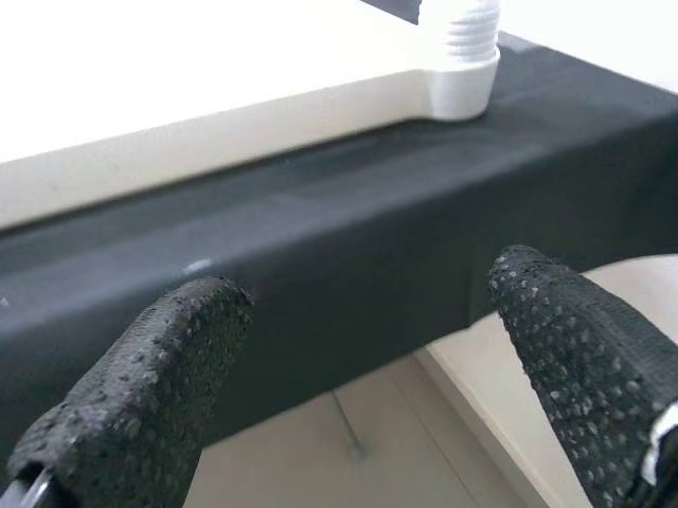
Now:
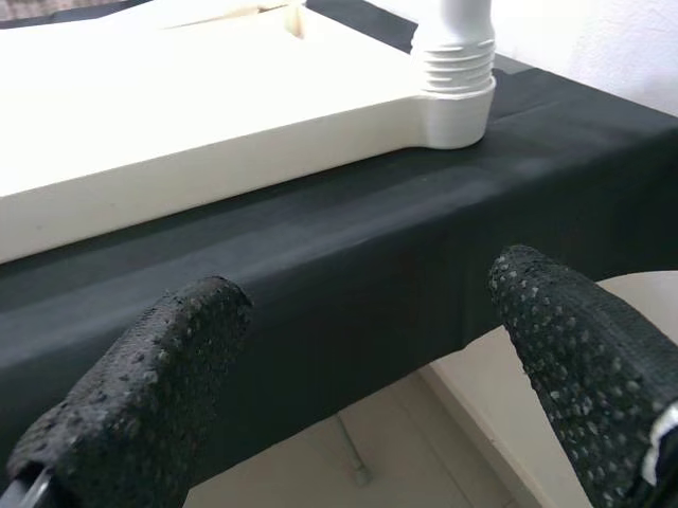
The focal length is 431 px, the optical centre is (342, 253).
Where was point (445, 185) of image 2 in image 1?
[451, 159]
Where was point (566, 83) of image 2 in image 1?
[573, 61]
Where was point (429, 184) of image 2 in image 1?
[435, 157]
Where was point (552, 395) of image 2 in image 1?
on the gripper
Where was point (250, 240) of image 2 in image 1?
[257, 208]
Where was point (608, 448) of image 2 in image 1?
on the gripper
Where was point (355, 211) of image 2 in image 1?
[361, 182]
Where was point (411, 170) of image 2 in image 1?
[417, 144]
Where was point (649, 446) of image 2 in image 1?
on the gripper
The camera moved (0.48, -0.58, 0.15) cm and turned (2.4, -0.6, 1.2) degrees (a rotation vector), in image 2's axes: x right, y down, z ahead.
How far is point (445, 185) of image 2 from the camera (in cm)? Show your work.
In image 1: (451, 159)
Lens distortion: small
Without the rotation = (451, 159) rotated by (-2.4, 0.6, -1.2) degrees = (453, 175)
Parallax in y = 175 - 185 = -10 px
Pixels from centre = 175 - 253 = -78 px
Depth = (focal length * move down - pixels from centre * move ahead) / parallax = (431 * (-0.58) - (-78) * 0.15) / (-10) = (-249.98 - (-11.7)) / (-10) = -238.28 / (-10) = 23.8 cm
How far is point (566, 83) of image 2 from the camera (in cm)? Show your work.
In image 1: (573, 61)
Lens distortion: small
Without the rotation = (573, 61) rotated by (-2.4, 0.6, -1.2) degrees = (571, 77)
Parallax in y = 77 - 83 = -6 px, too small to triangulate
Estimated depth ~ 33.5 cm
